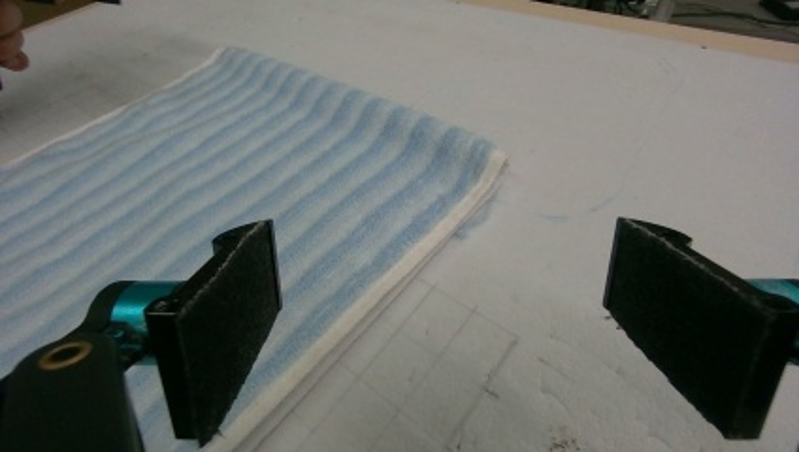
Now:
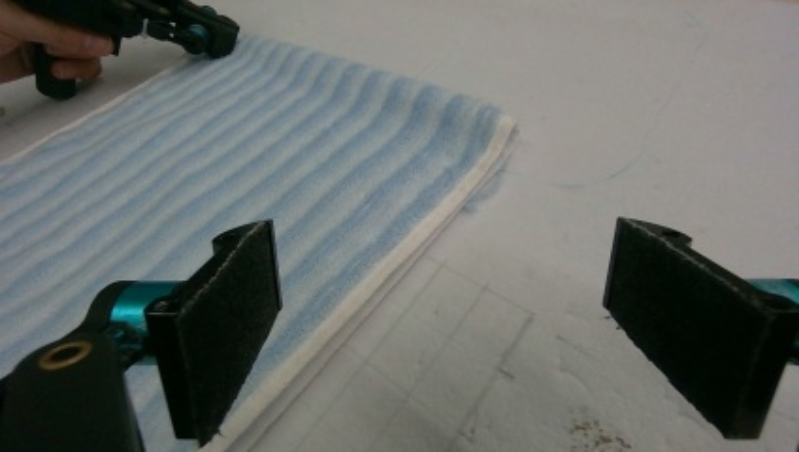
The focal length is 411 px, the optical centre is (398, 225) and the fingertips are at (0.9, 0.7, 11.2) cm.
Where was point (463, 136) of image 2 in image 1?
[457, 166]
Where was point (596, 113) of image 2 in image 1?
[580, 150]
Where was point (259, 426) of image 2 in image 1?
[254, 439]
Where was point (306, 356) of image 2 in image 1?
[301, 372]
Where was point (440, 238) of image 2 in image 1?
[431, 262]
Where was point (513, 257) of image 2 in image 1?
[500, 282]
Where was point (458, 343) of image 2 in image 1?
[447, 363]
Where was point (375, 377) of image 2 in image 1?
[367, 393]
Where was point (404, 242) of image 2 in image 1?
[398, 264]
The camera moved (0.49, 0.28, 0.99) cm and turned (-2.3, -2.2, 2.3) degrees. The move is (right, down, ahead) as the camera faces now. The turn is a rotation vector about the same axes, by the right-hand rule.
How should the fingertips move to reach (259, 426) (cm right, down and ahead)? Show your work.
Match in image 1: (254, 439)
Lens distortion: small
Without the rotation = (254, 439) rotated by (2.3, 2.2, -2.3) degrees = (282, 421)
Parallax in x = 282 - 259 = 23 px
Pixels from centre = 282 - 398 = -116 px
Depth = (focal length * move right - pixels from centre * move ahead) / parallax = (411 * 0.49 - (-116) * 0.99) / 23 = (201.39 - (-114.84)) / 23 = 316.23 / 23 = 13.7 cm
Right of the camera = (x - centre x) * depth / focal length = (259 - 398) * 13.7 / 411 = -4.6 cm
Down from the camera = (y - centre y) * depth / focal length = (426 - 225) * 13.7 / 411 = 6.7 cm
Offset = (right, down, depth) - fingertips = (-4.6, 6.7, 13.7) - (0.9, 0.7, 11.2) = (-5.5, 6.0, 2.5) cm
Would the fingertips close on that exact spot? no
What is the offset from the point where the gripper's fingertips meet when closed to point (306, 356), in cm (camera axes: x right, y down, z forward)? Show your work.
Match in image 1: (301, 372)
Lens distortion: small
Without the rotation = (301, 372) rotated by (2.3, 2.2, -2.3) degrees = (324, 356)
Parallax in x = 324 - 306 = 18 px
Pixels from centre = 324 - 398 = -74 px
Depth = (focal length * move right - pixels from centre * move ahead) / parallax = (411 * 0.49 - (-74) * 0.99) / 18 = (201.39 - (-73.26)) / 18 = 274.65 / 18 = 15.3 cm
Right of the camera = (x - centre x) * depth / focal length = (306 - 398) * 15.3 / 411 = -3.4 cm
Down from the camera = (y - centre y) * depth / focal length = (356 - 225) * 15.3 / 411 = 4.9 cm
Offset = (right, down, depth) - fingertips = (-3.4, 4.9, 15.3) - (0.9, 0.7, 11.2) = (-4.3, 4.2, 4.1) cm
Would the fingertips close on that exact spot? no
